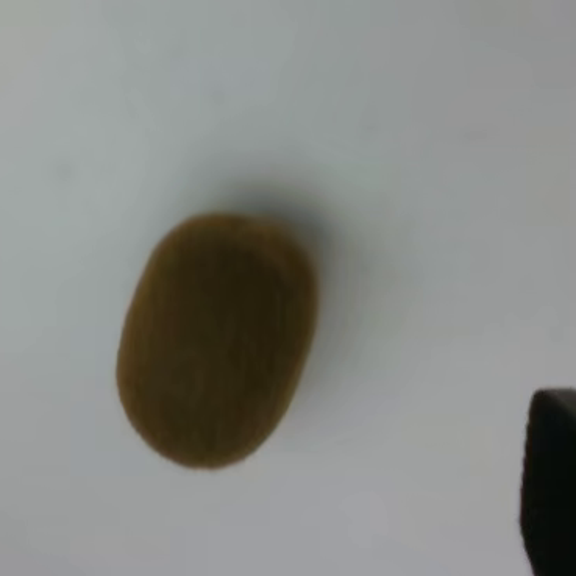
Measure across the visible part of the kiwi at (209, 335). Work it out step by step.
True size ≈ 5.1 cm
Opposite edges: (130, 309), (303, 367)
Size in pixels = √((303 - 130)² + (367 - 309)²) = 182 px
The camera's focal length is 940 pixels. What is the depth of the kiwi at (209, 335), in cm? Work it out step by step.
Distance from the camera = focal length × true size / size in pixels = 940 × 5.1 / 182 = 26.3 cm
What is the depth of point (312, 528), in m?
0.103
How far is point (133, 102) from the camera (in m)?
0.293
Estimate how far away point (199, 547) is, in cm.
32.5
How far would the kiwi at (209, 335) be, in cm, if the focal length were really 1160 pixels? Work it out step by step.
Distance from the camera = focal length × true size / size in pixels = 1160 × 5.1 / 182 = 32.5 cm
